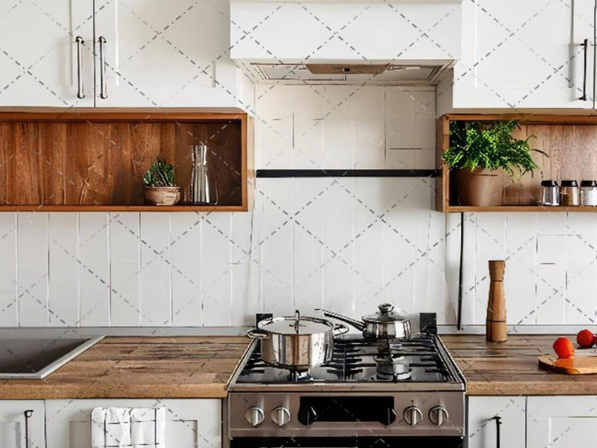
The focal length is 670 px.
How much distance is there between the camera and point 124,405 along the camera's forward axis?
193 centimetres

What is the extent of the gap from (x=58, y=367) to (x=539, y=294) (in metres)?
1.77

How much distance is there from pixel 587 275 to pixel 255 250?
4.22 feet

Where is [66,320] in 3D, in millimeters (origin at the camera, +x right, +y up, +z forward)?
(-904, -376, 2609)

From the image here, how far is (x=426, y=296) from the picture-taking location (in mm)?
2623

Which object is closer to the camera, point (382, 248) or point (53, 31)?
point (53, 31)

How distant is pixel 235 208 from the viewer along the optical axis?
92.4 inches

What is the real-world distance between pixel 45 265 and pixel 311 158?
111 cm

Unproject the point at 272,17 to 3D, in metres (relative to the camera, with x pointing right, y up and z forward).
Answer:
(-0.08, 0.64, 2.09)

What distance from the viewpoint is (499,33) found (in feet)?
7.34

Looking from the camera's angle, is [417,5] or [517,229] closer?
[417,5]

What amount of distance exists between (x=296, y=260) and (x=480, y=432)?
965 millimetres

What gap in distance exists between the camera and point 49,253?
102 inches

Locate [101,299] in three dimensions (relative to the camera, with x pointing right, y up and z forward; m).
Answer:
(-0.77, -0.29, 2.61)

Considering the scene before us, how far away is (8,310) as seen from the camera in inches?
103

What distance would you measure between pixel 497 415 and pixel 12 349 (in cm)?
178

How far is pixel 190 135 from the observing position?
2.56 meters

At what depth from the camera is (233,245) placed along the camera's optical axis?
260 centimetres

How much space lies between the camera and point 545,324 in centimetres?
261

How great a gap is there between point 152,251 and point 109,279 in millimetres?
201

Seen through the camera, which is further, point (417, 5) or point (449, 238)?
point (449, 238)
